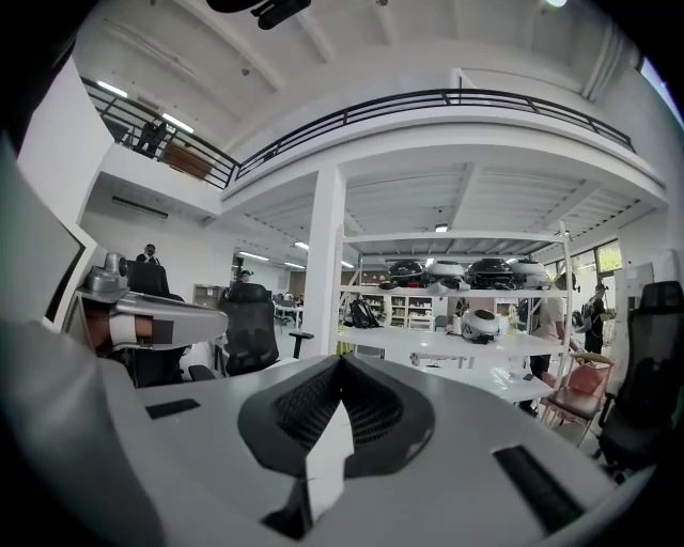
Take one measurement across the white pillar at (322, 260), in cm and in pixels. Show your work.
Real size ≈ 28.8 cm
Opposite edges: (307, 260), (340, 262)
Apparent size = √((340 − 307)² + (262 − 260)²) = 33 px
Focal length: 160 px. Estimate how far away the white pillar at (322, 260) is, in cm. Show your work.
Depth = focal length × real size ÷ apparent size = 160 × 28.8 ÷ 33 = 139.6 cm
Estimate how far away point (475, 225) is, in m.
2.534
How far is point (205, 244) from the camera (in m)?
3.201
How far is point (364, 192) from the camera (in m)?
2.195
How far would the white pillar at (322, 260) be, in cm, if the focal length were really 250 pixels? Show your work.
Depth = focal length × real size ÷ apparent size = 250 × 28.8 ÷ 33 = 218.2 cm
